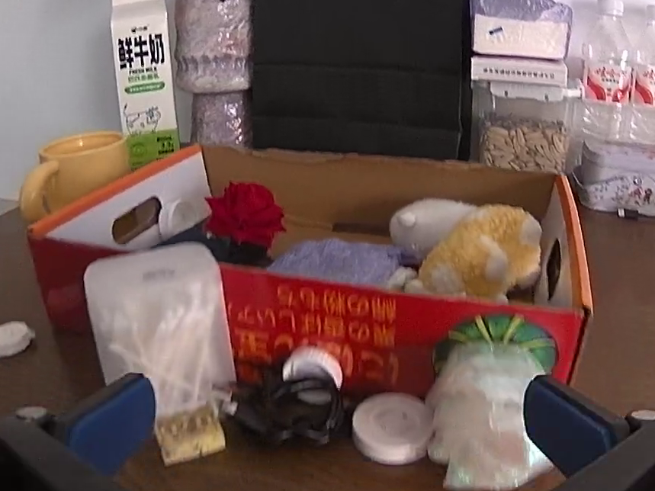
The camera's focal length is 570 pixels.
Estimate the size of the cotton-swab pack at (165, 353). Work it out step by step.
Real size ≈ 7.9 cm
Endpoints: (147, 251), (176, 414)
Size in pixels = √((176 - 147)² + (414 - 251)²) = 166 px
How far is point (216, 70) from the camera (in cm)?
66.6
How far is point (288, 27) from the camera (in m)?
0.628
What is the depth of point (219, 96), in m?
0.692
